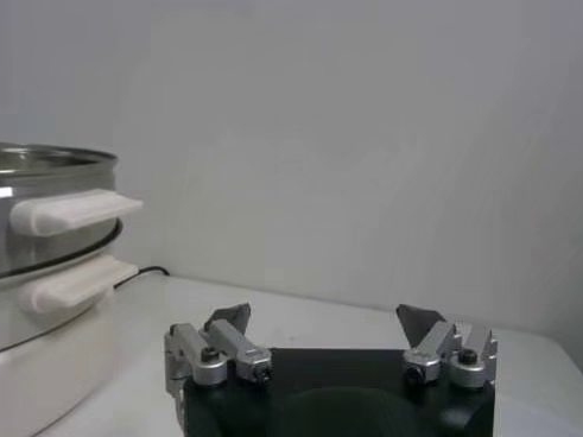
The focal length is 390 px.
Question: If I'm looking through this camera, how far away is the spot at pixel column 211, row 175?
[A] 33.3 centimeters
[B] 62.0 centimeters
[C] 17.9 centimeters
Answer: [B] 62.0 centimeters

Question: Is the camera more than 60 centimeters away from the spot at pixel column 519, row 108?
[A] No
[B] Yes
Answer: [A] No

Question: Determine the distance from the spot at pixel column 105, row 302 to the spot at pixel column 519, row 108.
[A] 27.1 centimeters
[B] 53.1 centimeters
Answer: [B] 53.1 centimeters

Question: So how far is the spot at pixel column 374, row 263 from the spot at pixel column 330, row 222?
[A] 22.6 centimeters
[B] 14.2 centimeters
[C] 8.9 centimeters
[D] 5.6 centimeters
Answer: [C] 8.9 centimeters

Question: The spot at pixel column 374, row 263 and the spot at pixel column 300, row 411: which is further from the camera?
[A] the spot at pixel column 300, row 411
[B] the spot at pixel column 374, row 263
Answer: [B] the spot at pixel column 374, row 263

